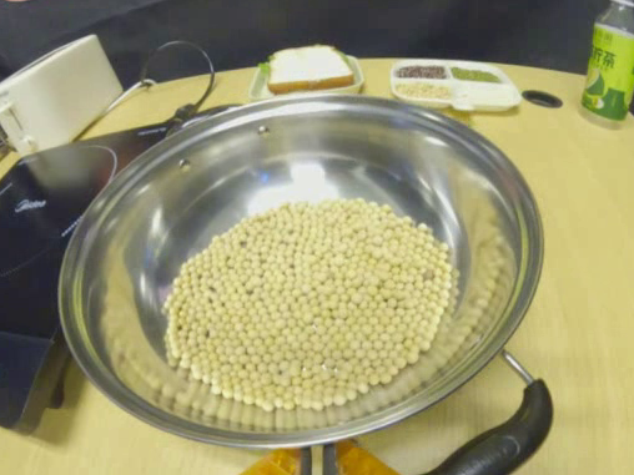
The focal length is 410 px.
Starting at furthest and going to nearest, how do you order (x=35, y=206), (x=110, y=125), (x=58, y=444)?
(x=110, y=125) > (x=35, y=206) > (x=58, y=444)

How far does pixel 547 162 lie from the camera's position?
0.35 metres

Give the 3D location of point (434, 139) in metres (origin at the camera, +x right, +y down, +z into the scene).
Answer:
(0.075, -0.073, 0.244)

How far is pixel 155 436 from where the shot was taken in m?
0.20

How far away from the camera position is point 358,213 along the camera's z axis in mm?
272

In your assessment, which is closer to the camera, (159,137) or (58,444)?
(58,444)

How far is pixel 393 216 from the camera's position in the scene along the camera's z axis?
0.867ft

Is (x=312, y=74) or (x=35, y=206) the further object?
(x=312, y=74)

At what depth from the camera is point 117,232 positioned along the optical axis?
237mm

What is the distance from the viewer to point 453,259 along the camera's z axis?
0.754 feet

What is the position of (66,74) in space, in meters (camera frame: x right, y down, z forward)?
(-0.385, -0.308, 0.494)

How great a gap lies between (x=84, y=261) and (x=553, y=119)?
0.50 m

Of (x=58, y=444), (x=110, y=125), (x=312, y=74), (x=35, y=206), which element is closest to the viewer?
(x=58, y=444)

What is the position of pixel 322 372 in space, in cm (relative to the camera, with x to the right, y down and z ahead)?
(0.3, 7.9, 19.7)

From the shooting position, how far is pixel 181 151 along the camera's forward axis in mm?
272

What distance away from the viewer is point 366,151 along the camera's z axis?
27.6cm

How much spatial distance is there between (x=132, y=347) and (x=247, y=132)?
185 millimetres

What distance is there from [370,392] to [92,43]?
0.73m

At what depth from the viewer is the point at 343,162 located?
0.28 metres

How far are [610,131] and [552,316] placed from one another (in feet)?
1.09

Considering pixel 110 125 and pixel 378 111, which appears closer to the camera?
pixel 378 111

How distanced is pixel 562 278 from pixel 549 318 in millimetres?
41

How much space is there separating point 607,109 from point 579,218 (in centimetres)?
22.0
